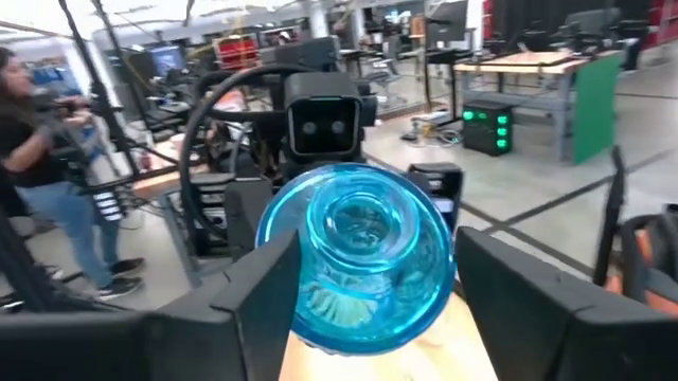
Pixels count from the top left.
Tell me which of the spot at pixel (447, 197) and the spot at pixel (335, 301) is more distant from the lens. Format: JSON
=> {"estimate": "spot at pixel (447, 197)"}
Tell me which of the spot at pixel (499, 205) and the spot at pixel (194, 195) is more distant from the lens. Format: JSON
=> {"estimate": "spot at pixel (499, 205)"}
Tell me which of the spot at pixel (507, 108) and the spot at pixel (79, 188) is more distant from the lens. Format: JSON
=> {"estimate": "spot at pixel (507, 108)"}
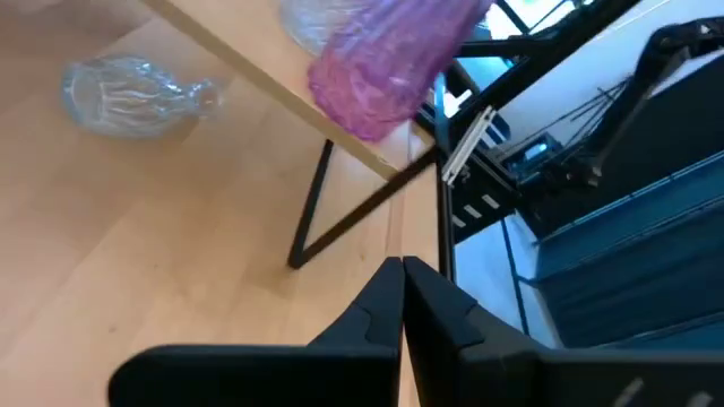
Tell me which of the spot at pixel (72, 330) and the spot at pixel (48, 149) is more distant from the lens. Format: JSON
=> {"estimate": "spot at pixel (48, 149)"}
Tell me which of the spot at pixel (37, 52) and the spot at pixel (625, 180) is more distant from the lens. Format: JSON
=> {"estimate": "spot at pixel (625, 180)"}
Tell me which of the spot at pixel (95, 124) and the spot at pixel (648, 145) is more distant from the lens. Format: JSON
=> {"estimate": "spot at pixel (648, 145)"}
